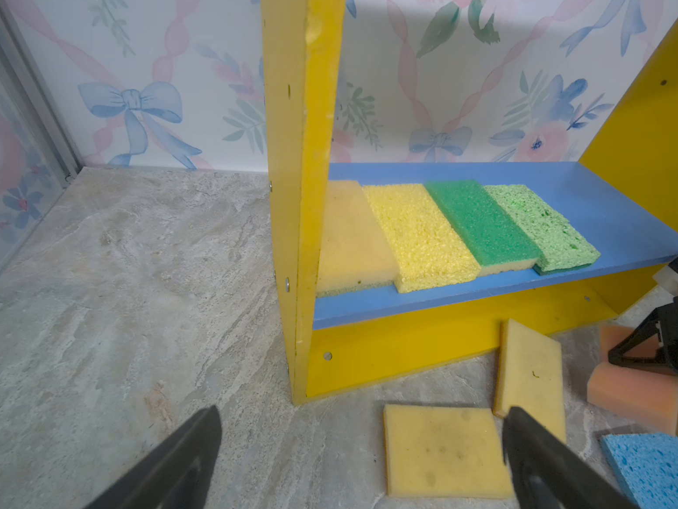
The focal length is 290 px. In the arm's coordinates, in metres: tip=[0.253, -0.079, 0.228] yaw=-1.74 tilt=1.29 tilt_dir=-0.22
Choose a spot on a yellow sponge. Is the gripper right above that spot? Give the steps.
Yellow sponge: pixel (443, 449)
Going straight down, the gripper lands: below the image
Gap right in the image ≈ 0.115 m
Gap up in the image ≈ 0.051 m
Image right, in the arm's axes = (cos(yaw), sin(yaw)) = (cos(-1.74), sin(-1.74)) = (-0.168, -0.986)
Image up, in the arm's axes = (-sin(yaw), cos(yaw)) = (0.986, -0.168)
Move = gap right * image right + gap up * image up = 0.115 * (-0.168, -0.986) + 0.051 * (0.986, -0.168) = (0.031, -0.122) m
Target = tip + move = (0.253, -0.079) + (0.031, -0.122) = (0.284, -0.201) m
Length of the move = sqrt(0.031^2 + (-0.122)^2) = 0.126 m
Lined up (within 0.02 m)? 0.126 >= 0.02, so no
